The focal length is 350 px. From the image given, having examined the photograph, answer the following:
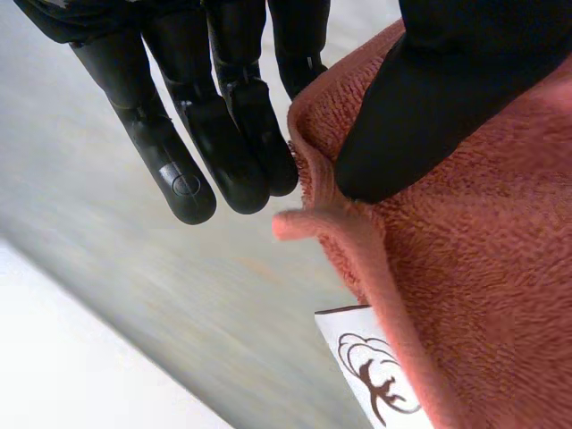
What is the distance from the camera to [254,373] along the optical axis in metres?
0.528

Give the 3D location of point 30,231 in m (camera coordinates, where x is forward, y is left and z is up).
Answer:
(0.675, 0.497, -0.026)

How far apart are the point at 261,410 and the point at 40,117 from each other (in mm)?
705

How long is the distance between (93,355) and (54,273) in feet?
0.626

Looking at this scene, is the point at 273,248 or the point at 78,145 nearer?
the point at 273,248

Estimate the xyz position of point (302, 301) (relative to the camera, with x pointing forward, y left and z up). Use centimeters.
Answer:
(52.5, -2.3, -12.6)

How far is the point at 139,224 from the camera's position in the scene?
61.4cm

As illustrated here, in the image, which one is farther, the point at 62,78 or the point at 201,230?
the point at 62,78

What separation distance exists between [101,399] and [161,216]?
11.53 inches

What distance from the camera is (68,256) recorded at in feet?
2.113

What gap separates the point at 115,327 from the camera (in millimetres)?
599

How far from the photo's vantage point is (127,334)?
1.938 ft

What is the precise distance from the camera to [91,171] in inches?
25.92

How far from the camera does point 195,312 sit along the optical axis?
565 millimetres

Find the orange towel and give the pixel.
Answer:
(483,269)

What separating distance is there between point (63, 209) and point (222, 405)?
1.522ft

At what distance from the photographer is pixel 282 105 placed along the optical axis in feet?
1.885
